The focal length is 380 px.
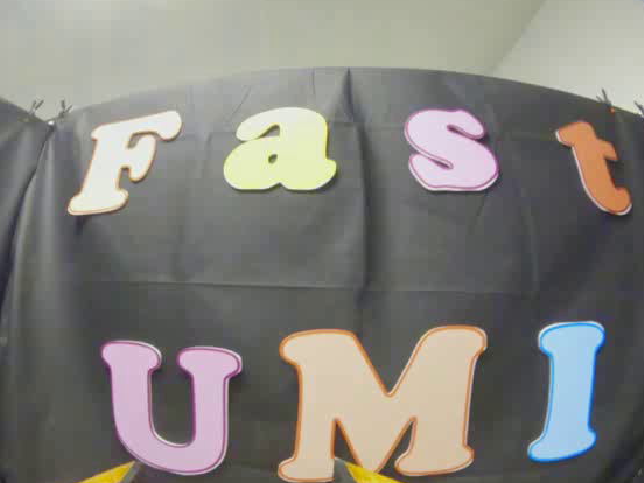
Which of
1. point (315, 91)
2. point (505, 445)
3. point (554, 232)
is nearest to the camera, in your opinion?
point (505, 445)

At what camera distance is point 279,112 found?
0.844 m

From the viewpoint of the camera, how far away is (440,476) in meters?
0.538

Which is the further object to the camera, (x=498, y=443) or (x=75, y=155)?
(x=75, y=155)

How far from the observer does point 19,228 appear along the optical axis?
795 mm

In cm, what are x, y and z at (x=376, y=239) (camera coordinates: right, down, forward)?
(10.1, -0.6, 71.1)

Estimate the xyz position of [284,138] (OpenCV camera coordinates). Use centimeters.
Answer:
(-7.3, -26.3, 81.4)

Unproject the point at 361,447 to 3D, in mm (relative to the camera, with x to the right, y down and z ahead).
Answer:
(83, 395, 565)

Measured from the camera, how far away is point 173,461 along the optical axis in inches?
22.72

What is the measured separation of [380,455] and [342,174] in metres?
0.608

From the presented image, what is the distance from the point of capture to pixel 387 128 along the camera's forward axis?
807 mm

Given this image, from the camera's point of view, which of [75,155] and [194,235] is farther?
[75,155]

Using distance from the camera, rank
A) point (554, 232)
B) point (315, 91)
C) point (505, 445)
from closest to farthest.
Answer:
point (505, 445) < point (554, 232) < point (315, 91)

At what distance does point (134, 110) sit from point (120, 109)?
59 mm

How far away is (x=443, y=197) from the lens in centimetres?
73.5

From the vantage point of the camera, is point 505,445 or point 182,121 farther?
point 182,121

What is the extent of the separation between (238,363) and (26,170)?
90.2 centimetres

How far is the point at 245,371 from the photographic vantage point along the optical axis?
0.634 metres

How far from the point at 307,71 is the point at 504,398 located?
3.059 feet

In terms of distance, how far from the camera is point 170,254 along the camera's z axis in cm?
73.4

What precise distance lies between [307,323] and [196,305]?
218mm

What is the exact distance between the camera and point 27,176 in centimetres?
86.5

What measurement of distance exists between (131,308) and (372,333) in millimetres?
483
